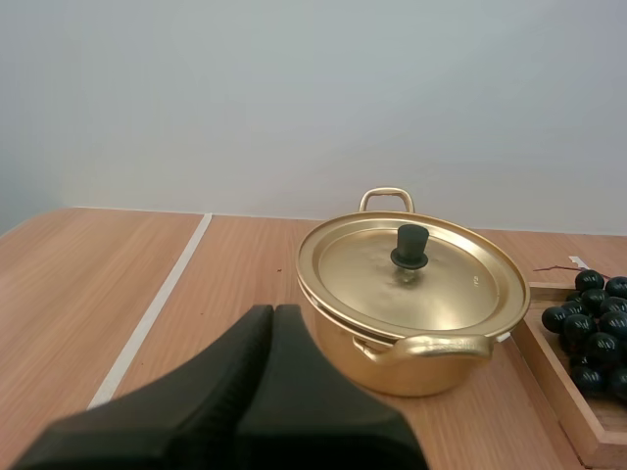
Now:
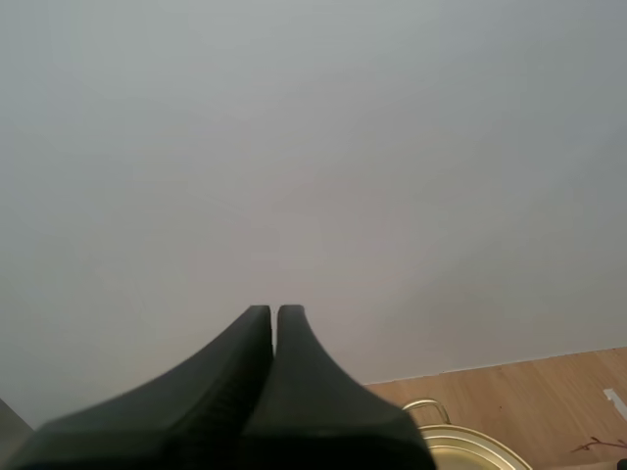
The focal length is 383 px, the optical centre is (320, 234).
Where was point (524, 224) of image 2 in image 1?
[532, 39]
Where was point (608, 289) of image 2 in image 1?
[595, 152]
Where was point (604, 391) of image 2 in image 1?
[570, 257]
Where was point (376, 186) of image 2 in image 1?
out of view
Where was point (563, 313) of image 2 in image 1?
[545, 174]
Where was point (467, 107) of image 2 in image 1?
out of view
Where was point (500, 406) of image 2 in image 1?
hidden
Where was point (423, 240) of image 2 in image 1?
[426, 31]
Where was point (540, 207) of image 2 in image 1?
[552, 19]
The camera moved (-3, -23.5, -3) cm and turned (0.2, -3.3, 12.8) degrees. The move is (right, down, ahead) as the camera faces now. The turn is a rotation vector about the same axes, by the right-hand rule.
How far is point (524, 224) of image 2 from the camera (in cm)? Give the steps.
Same point in image 1: (532, 39)
Lens distortion: small
Without the rotation = (532, 39) rotated by (-0.2, 3.3, -12.8) degrees = (511, -11)
Parallax in y = -11 − 224 = -235 px
Pixels from centre = -11 − 234 = -245 px
Depth = (focal length × move down − pixels from centre × move ahead) ÷ parallax = (383 × (-23.5) − (-245) × (-3)) ÷ (-235) = (-9000.5 − 735) ÷ (-235) = -9735.5 ÷ (-235) = 41.4 cm
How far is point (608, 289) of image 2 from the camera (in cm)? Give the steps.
Same point in image 1: (595, 152)
Lens distortion: small
Without the rotation = (595, 152) rotated by (-0.2, 3.3, -12.8) degrees = (603, 86)
Parallax in y = 86 − 289 = -203 px
Pixels from centre = 86 − 234 = -148 px
Depth = (focal length × move down − pixels from centre × move ahead) ÷ parallax = (383 × (-23.5) − (-148) × (-3)) ÷ (-203) = (-9000.5 − 444) ÷ (-203) = -9444.5 ÷ (-203) = 46.5 cm
